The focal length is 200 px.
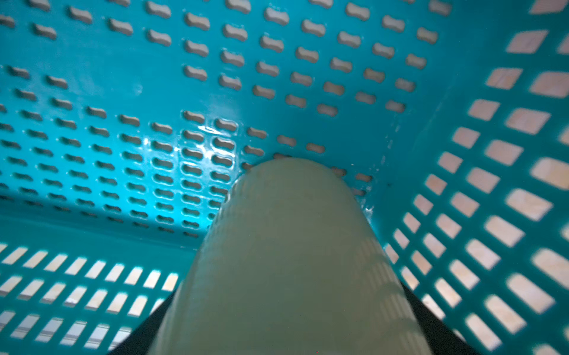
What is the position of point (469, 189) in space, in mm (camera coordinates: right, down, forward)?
(73, 5, 79)

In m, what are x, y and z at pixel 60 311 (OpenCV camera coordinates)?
(-0.113, 0.064, 0.100)

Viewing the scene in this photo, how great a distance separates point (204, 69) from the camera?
90 mm

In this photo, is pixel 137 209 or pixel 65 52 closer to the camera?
pixel 65 52

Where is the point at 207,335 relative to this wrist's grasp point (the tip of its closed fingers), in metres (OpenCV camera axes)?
(-0.016, -0.021, -0.056)

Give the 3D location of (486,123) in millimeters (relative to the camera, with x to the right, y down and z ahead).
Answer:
(78, -18, 77)

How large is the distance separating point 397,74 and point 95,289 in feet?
0.607

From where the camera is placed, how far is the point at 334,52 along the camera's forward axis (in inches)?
3.40

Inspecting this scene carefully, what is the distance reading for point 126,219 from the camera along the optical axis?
12.4 centimetres

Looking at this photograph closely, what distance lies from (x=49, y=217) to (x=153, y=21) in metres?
0.129

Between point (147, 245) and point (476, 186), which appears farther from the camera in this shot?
point (147, 245)

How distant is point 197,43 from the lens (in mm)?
86

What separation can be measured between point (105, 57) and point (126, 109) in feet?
0.069

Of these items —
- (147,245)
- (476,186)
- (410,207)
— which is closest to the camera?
(476,186)

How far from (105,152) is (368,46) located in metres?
0.141

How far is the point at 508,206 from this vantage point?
6.8 centimetres

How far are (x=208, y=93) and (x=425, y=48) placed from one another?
0.321 ft

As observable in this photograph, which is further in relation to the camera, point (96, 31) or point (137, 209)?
point (137, 209)

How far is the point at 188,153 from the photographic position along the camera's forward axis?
10.7 cm

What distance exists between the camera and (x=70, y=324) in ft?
0.321

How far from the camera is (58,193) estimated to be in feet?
0.378

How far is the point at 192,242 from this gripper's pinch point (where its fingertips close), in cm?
7.2

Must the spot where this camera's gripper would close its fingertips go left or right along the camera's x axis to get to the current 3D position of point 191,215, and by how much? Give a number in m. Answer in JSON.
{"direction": "left", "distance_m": 0.058}

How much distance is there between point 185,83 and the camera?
0.092 m

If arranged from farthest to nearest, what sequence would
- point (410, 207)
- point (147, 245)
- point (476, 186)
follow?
point (147, 245) → point (410, 207) → point (476, 186)

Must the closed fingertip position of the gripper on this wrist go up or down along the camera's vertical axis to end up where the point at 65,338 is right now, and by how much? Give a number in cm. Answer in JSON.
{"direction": "down", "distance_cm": 2.3}
